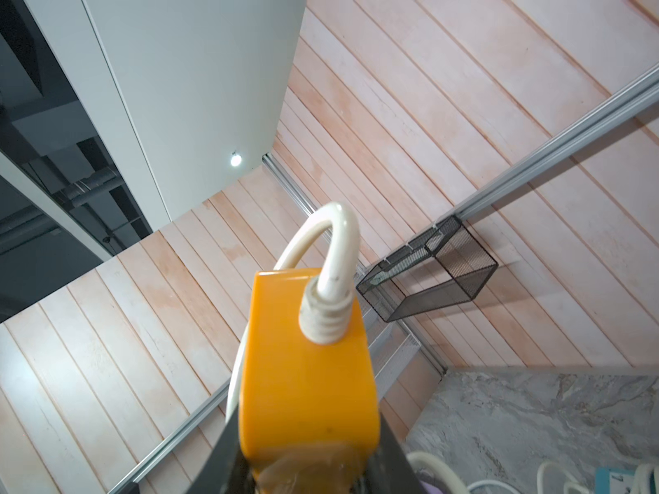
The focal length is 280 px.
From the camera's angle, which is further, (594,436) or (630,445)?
(594,436)

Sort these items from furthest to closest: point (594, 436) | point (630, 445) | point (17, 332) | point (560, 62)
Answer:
1. point (17, 332)
2. point (594, 436)
3. point (630, 445)
4. point (560, 62)

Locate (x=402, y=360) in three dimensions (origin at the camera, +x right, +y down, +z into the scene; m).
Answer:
(0.204, 0.302, 0.814)

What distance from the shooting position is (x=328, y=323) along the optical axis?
0.071 meters

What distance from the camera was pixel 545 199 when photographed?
515 mm

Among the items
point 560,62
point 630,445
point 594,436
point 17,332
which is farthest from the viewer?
point 17,332

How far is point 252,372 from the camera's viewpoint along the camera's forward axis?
0.219 feet

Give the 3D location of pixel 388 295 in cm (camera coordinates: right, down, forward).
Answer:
(17.6, 13.8, 86.1)

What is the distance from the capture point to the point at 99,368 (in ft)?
2.238

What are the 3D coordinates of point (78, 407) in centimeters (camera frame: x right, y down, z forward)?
(-62.3, 37.3, 64.4)

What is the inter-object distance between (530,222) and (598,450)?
0.350 metres

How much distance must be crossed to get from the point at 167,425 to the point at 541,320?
932 mm

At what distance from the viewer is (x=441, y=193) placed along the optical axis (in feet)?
2.135

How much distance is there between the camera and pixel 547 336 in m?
0.652

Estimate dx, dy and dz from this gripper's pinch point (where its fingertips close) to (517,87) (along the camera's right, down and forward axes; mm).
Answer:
(305, -287, 365)

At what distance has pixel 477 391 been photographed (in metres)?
0.747

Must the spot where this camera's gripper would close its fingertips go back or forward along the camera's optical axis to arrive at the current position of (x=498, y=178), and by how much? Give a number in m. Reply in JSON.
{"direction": "forward", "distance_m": 0.411}

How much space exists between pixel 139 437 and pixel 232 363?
0.265m

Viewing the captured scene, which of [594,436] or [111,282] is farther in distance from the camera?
[111,282]

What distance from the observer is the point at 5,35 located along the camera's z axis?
138.6 centimetres

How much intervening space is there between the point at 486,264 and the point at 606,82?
346mm

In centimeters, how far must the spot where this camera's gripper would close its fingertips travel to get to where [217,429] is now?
81.8

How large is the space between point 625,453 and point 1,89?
282.1cm

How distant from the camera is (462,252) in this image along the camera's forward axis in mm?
698

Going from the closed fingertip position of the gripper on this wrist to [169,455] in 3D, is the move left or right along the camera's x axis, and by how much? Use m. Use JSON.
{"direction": "left", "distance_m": 0.404}

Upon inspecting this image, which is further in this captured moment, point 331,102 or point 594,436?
point 331,102

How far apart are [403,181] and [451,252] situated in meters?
0.208
